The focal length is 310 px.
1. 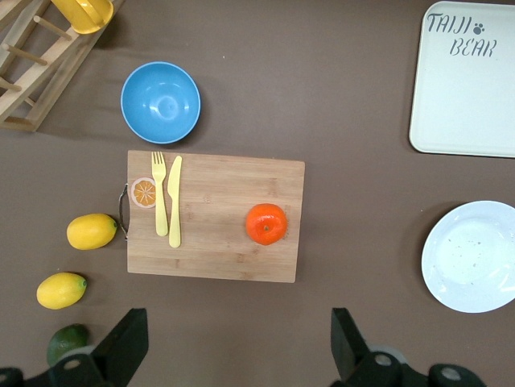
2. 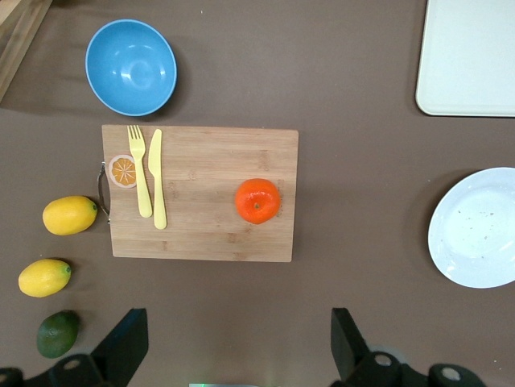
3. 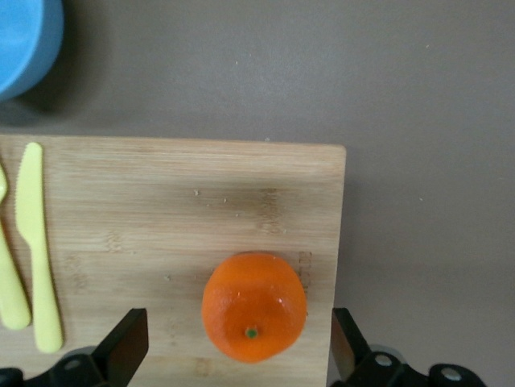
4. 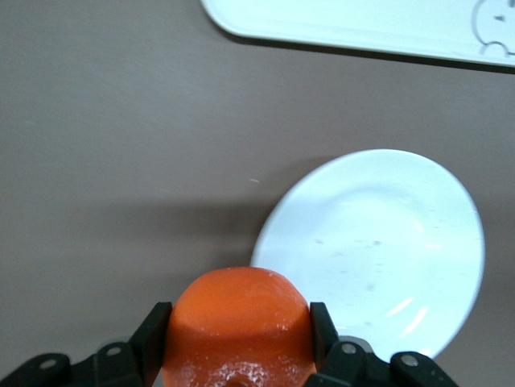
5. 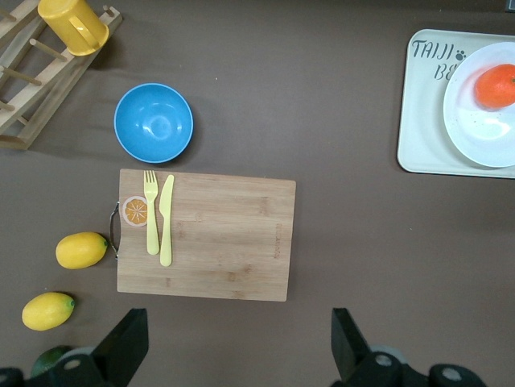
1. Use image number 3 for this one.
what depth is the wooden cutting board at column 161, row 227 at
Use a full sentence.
In camera coordinates, the wooden cutting board at column 161, row 227 has a depth of 24.4 cm.
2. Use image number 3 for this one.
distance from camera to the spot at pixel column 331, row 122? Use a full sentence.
From where the picture was taken, the spot at pixel column 331, row 122 is about 24.1 cm away.
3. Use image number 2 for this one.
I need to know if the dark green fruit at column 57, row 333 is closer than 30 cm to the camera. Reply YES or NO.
NO
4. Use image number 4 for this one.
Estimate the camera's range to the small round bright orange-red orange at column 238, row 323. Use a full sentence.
Measured from the camera, the small round bright orange-red orange at column 238, row 323 is 12.6 cm away.
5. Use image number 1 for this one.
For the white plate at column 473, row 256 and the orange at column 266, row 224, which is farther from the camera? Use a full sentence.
Between the white plate at column 473, row 256 and the orange at column 266, row 224, the object deeper in the scene is the white plate.
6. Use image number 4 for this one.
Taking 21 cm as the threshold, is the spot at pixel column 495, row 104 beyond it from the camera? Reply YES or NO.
YES
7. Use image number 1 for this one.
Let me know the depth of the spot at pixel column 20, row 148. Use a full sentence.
The camera sees the spot at pixel column 20, row 148 at a depth of 57.8 cm.
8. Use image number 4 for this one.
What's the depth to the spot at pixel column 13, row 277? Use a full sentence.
The spot at pixel column 13, row 277 is at a depth of 23.8 cm.
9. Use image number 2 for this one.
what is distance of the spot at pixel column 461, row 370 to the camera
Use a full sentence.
The range from the camera to the spot at pixel column 461, row 370 is 9.6 cm.
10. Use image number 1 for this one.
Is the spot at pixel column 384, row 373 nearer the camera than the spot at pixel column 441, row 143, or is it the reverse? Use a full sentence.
Out of the spot at pixel column 384, row 373 and the spot at pixel column 441, row 143, closest to the camera is the spot at pixel column 384, row 373.
